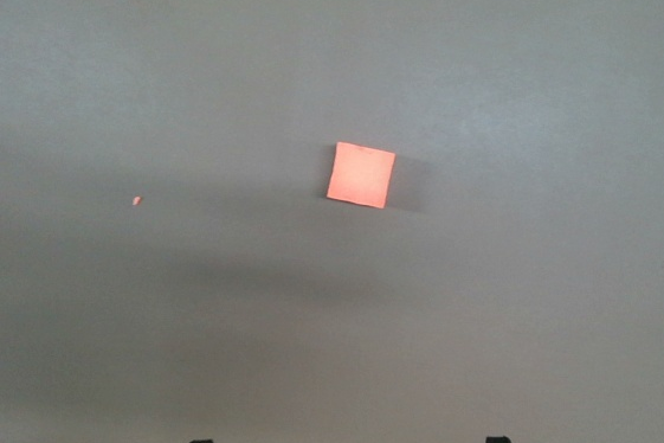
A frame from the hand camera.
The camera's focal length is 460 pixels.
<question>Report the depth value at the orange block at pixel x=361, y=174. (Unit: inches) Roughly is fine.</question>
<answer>20</answer>
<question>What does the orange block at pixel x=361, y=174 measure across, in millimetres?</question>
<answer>61</answer>
